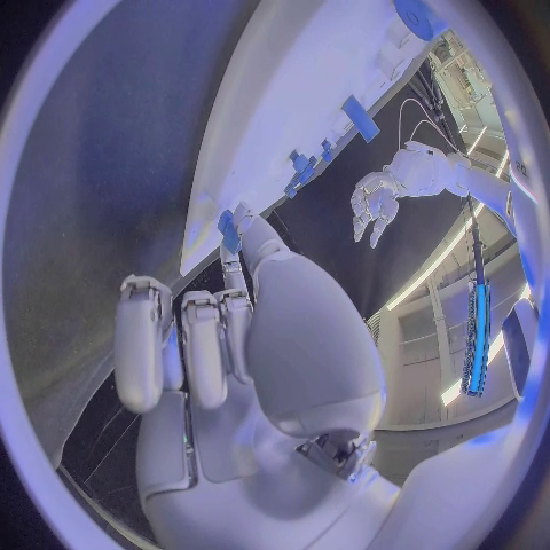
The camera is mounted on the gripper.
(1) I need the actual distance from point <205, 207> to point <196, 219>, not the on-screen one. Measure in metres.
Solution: About 0.010 metres.
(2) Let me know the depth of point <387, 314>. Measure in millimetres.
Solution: Roughly 2329 millimetres.
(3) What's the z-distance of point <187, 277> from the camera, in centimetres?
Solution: 20.7 centimetres from the camera.
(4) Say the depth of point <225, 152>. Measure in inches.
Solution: About 2.4 inches from the camera.
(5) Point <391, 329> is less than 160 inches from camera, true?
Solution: yes
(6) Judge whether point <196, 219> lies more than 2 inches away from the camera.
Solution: yes
